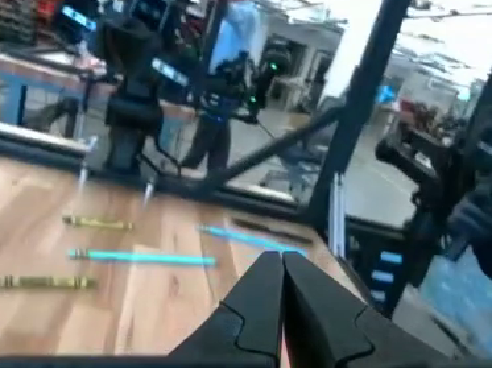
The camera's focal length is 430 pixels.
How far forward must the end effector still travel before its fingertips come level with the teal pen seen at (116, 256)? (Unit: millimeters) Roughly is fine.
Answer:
About 350 mm.
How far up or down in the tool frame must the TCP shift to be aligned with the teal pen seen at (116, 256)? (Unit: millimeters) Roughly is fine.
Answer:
177 mm down.
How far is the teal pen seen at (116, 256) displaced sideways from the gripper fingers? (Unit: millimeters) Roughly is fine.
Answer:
164 mm left.
